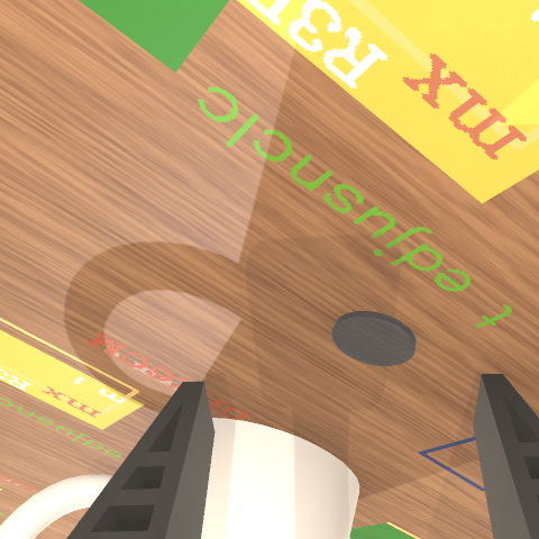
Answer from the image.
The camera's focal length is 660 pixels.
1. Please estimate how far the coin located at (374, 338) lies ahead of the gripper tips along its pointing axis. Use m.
0.005 m
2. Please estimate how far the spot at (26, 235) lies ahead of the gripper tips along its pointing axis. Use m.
0.024 m
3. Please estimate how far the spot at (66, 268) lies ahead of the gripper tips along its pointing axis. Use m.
0.024 m
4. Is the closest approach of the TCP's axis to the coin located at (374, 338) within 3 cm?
yep
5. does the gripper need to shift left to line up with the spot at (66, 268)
yep
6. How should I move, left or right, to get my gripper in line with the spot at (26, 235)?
left
